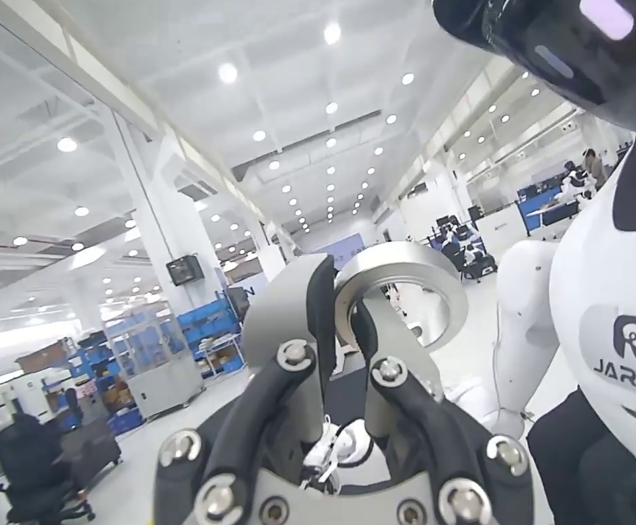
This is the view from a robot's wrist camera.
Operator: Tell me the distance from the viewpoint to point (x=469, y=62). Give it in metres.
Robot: 6.650 metres
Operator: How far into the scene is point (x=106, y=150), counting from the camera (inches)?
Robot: 219.0 inches
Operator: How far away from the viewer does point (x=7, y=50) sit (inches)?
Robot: 141.4 inches
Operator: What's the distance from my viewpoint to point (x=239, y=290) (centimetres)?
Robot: 728.5 centimetres
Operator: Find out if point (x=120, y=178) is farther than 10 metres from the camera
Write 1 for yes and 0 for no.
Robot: 0
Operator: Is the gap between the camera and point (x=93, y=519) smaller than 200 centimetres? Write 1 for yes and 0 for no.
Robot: 0
